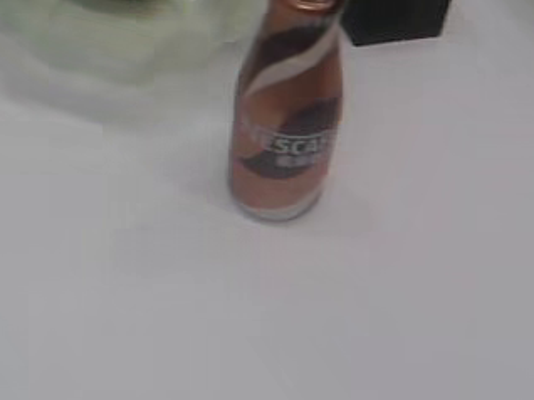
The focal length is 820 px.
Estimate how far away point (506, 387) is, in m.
0.424
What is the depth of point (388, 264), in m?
0.467
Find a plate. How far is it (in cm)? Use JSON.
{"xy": [42, 24], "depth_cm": 56.1}
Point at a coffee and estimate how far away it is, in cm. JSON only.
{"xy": [291, 74], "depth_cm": 40.5}
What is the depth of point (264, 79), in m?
0.411
